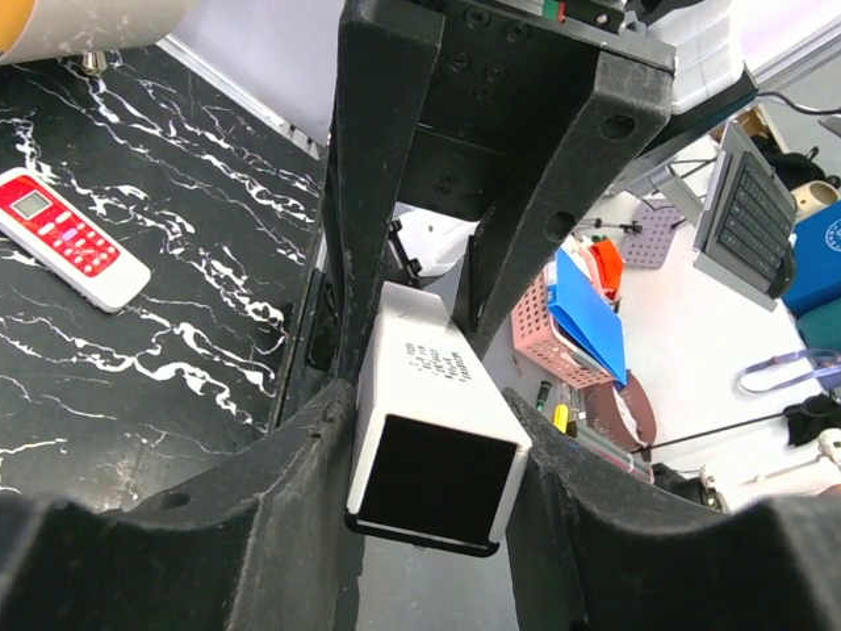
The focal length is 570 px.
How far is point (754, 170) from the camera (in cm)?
77.0
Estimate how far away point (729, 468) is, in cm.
228.5
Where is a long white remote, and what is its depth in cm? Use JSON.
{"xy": [15, 200], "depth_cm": 44.4}
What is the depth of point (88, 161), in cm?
52.4
